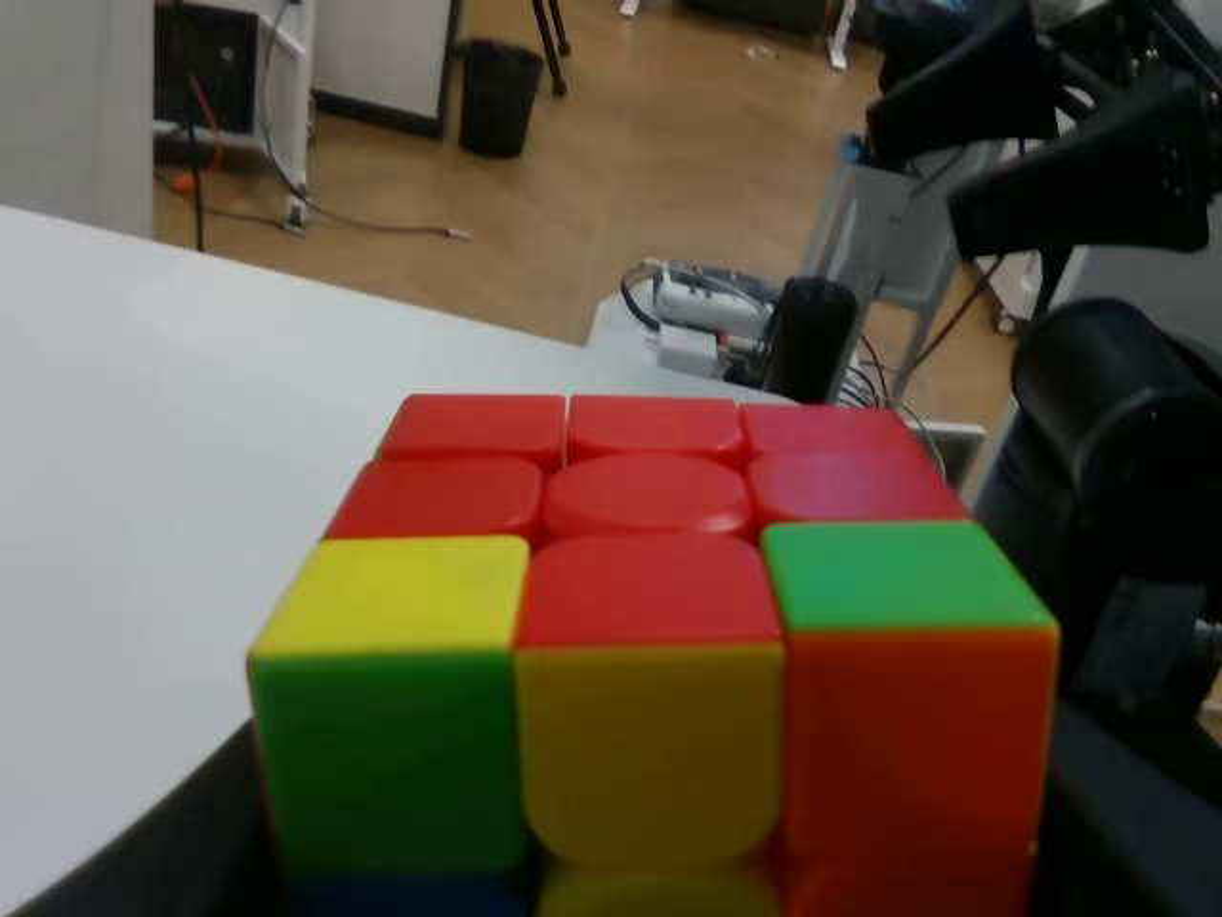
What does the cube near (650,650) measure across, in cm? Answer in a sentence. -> A grasp on the cube near (650,650) requires a jaw opening of about 1.8 centimeters.
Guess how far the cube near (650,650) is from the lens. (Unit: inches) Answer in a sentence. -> The range from the camera to the cube near (650,650) is 3.0 inches.
